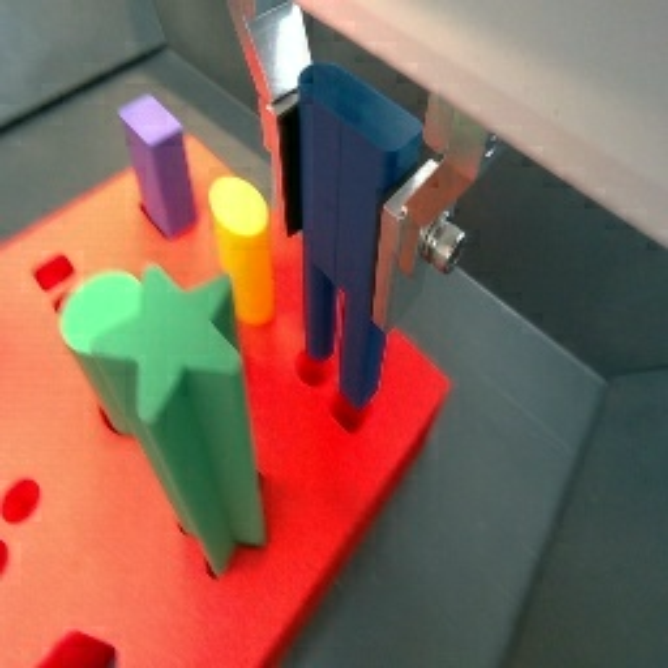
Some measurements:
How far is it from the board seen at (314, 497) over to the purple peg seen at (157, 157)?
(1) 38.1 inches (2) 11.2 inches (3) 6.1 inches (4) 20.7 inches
(3)
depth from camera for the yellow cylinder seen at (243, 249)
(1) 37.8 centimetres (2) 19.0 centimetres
(2)
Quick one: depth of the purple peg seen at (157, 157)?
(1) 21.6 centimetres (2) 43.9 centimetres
(1)
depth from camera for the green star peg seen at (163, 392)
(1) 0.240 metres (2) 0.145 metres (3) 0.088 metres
(3)
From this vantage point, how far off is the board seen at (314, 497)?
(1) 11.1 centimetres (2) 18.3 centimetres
(2)
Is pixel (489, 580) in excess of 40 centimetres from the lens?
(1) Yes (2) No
(2)
